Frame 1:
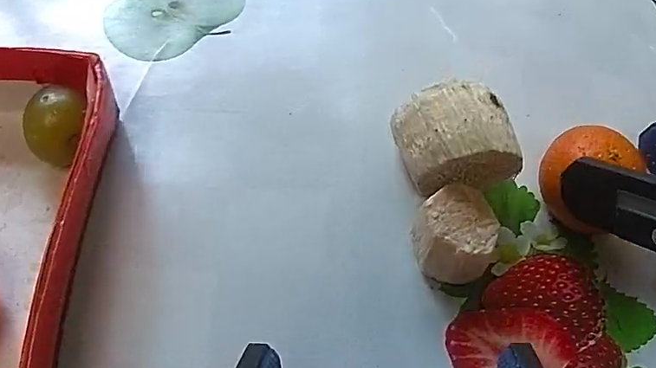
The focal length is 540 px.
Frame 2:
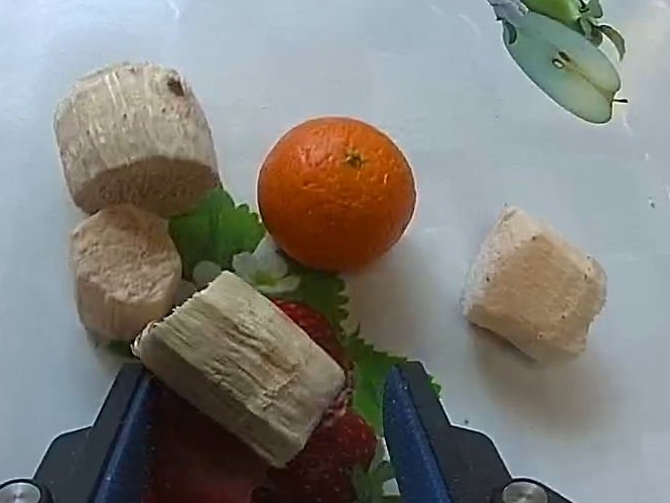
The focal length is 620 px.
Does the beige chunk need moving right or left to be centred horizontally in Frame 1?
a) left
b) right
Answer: a
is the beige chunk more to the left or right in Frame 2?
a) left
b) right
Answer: a
